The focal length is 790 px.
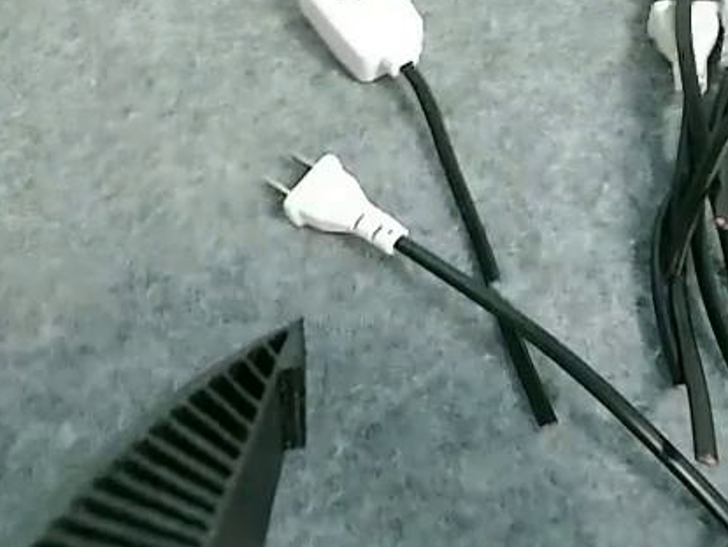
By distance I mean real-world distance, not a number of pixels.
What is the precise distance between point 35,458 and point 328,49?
172 millimetres

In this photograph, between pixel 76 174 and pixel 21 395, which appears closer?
pixel 21 395

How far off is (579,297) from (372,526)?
0.293 ft

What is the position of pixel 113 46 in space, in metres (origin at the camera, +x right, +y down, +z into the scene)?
(-0.099, -0.089, 0.306)

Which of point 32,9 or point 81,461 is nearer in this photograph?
point 81,461

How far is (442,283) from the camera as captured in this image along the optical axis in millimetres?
244

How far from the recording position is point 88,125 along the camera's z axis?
0.29 meters

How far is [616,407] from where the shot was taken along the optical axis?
0.691ft

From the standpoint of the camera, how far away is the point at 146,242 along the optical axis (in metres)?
0.26

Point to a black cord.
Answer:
[360, 11]

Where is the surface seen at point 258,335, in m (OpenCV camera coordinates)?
(-0.032, 0.019, 0.242)

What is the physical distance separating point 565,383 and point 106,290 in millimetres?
145

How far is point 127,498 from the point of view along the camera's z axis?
92mm

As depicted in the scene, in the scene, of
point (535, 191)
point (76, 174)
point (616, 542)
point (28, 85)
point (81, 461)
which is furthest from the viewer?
point (28, 85)

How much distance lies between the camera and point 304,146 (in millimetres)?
273

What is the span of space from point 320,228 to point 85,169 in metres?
0.09

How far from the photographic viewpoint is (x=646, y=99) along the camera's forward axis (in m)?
0.27

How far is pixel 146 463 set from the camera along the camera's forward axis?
0.10m
